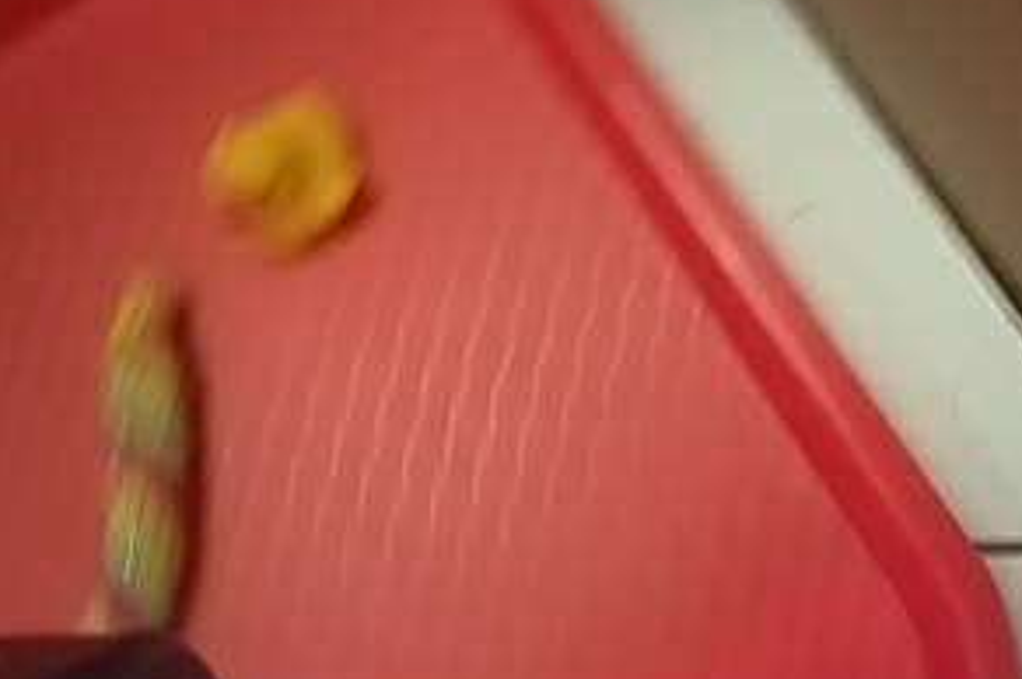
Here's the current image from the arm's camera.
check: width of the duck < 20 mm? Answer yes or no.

No.

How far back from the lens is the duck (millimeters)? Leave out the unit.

269

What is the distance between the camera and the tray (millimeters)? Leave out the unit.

256

